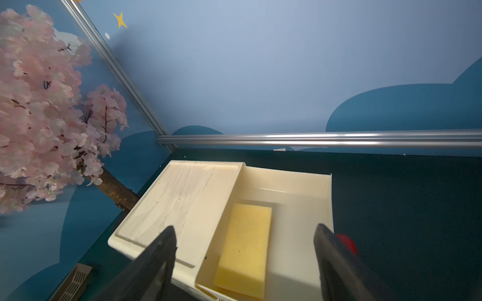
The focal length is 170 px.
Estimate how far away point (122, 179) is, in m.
0.740
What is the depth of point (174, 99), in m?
0.712
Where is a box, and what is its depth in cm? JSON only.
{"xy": [193, 193], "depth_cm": 31.6}
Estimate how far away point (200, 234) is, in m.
0.252
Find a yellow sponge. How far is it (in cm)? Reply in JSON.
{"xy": [240, 276], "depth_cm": 24.3}
